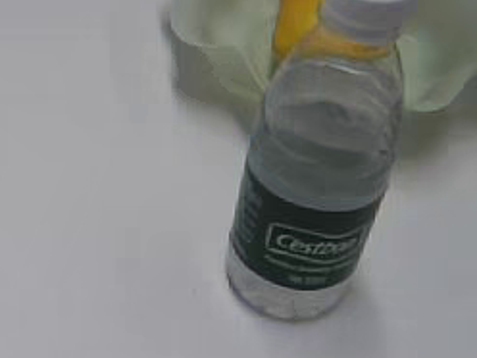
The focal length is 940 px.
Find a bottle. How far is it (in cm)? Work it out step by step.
Position in the image: (322, 153)
Opposite edges: (260, 116), (392, 156)
Apparent size = √((392 − 260)² + (156 − 116)²) = 138 px
Real size ≈ 5.4 cm
Distance from the camera = focal length × real size / apparent size = 940 × 5.4 / 138 = 36.8 cm
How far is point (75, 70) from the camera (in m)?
0.559
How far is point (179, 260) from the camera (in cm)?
46.1
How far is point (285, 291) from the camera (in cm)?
42.4
